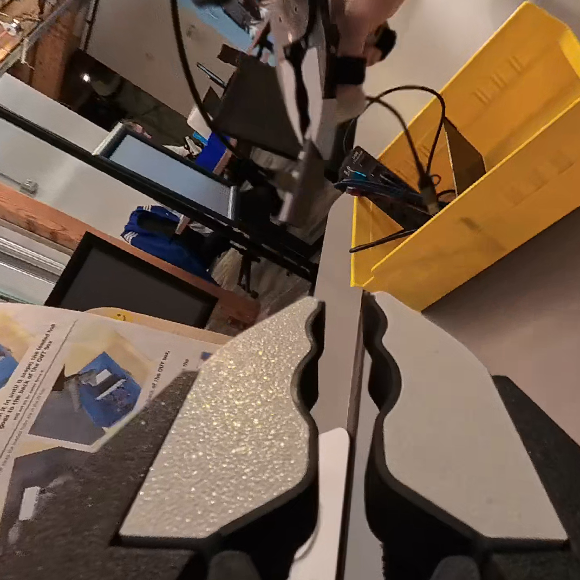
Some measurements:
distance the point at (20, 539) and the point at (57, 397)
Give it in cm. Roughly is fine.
It's about 44cm.
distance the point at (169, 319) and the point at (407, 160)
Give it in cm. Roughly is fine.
It's about 69cm.
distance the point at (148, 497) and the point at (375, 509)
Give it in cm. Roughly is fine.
It's about 4cm.
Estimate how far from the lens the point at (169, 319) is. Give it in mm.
Maybe 1067mm.
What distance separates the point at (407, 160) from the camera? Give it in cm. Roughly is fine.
59cm from the camera.
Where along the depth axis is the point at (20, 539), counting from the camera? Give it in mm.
Its depth is about 66mm.
